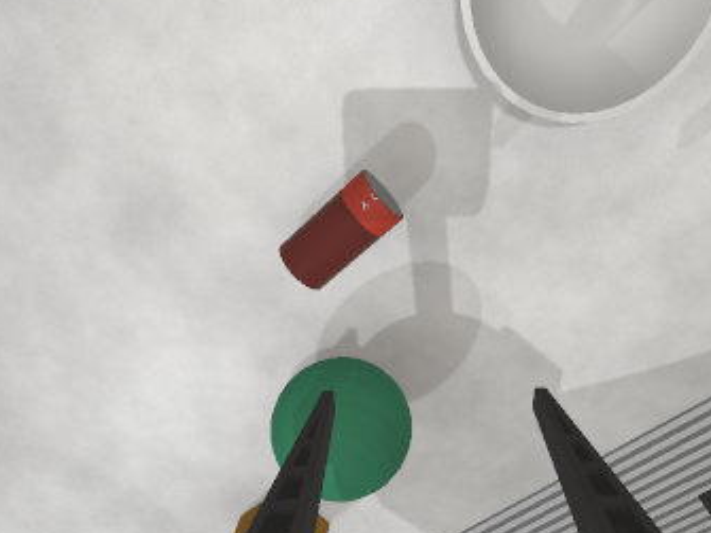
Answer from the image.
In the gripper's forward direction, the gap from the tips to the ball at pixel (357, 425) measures 26 millimetres.
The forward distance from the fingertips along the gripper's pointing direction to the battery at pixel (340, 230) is 57 millimetres.
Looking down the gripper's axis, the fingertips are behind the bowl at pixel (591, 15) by 76 millimetres.
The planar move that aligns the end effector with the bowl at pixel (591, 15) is 59 millimetres right and 118 millimetres up.
